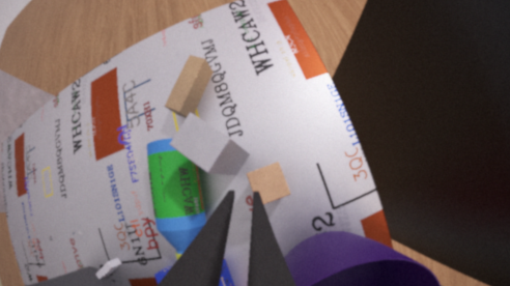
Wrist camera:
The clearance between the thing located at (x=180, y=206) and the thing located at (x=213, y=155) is 1.0 cm.
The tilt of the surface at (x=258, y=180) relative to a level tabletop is 0 degrees.
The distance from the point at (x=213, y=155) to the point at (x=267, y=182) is 6.0 cm.
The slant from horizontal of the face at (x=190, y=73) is 1 degree.
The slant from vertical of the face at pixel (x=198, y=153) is 90 degrees.
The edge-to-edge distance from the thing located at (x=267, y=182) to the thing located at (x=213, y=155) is 2.1 cm.
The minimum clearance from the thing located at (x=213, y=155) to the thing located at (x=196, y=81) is 5.6 cm.
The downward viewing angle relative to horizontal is 79 degrees.
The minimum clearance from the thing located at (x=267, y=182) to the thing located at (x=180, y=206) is 6.9 cm.
